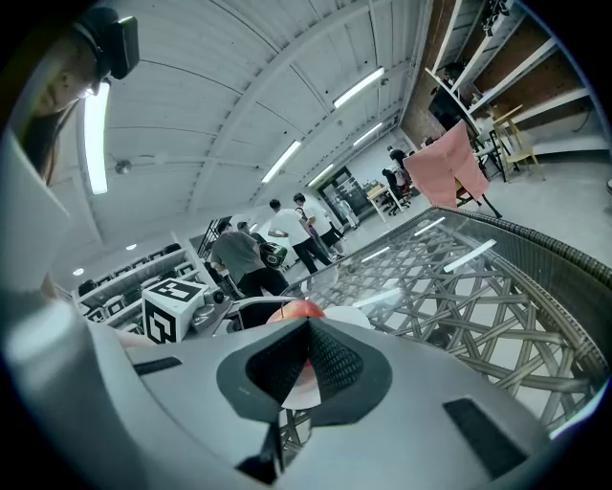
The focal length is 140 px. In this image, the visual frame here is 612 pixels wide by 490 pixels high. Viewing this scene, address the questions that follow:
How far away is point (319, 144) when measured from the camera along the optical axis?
3.77 metres

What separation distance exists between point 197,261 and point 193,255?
0.14 meters

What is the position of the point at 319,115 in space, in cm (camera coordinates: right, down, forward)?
(24.4, -291.2, 257.0)

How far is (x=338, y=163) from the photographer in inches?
194.04

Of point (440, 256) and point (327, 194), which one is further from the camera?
point (327, 194)

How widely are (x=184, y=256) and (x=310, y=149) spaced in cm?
413.1

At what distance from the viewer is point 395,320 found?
14.9 centimetres

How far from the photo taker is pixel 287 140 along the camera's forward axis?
9.360 ft

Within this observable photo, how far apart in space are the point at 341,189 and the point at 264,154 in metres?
3.23

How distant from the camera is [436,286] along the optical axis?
5.48 inches

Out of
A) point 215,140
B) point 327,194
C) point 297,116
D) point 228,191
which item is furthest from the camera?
point 327,194

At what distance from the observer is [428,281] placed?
0.16m

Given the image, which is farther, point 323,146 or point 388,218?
point 323,146

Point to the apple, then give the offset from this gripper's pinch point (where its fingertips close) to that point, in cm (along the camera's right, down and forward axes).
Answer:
(298,309), offset (-0.5, 2.1, 5.3)

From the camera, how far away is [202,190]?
2239mm

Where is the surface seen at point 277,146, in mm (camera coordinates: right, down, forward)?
(-710, -2261, 2886)

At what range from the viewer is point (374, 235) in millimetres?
3027

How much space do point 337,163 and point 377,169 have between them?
1.65 metres
